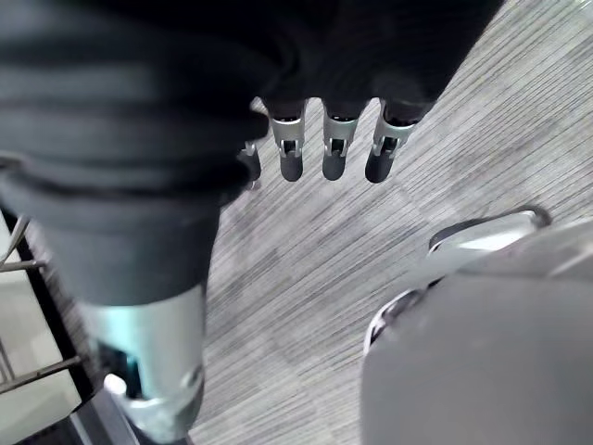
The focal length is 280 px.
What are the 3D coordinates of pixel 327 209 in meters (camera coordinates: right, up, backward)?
(0.085, 0.055, -0.616)

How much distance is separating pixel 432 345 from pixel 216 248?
2.096 feet

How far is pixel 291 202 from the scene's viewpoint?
0.65m

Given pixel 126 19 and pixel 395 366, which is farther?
pixel 395 366

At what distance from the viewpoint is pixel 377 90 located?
0.07 meters

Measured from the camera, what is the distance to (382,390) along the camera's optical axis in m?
0.17

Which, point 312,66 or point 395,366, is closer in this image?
point 312,66

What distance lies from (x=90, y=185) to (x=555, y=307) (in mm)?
186

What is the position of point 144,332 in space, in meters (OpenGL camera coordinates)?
(-0.035, -0.024, -0.069)

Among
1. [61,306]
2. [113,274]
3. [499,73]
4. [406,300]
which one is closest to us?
[113,274]

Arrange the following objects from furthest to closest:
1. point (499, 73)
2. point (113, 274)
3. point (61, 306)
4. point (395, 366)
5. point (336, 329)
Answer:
point (61, 306) → point (336, 329) → point (499, 73) → point (395, 366) → point (113, 274)

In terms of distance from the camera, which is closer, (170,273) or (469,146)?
(170,273)

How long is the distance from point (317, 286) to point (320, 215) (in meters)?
0.16

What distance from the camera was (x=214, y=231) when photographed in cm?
6.8

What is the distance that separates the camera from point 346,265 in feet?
1.99

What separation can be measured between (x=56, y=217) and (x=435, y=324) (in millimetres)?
191

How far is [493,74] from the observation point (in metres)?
0.48

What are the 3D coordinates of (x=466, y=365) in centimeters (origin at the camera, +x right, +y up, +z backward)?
(8.9, -6.6, -14.1)

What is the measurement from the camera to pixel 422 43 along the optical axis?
2.41 inches

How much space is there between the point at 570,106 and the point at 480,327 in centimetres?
52.5

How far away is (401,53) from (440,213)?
534 millimetres

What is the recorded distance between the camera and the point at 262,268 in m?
0.69

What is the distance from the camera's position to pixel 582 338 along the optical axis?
11.5 centimetres
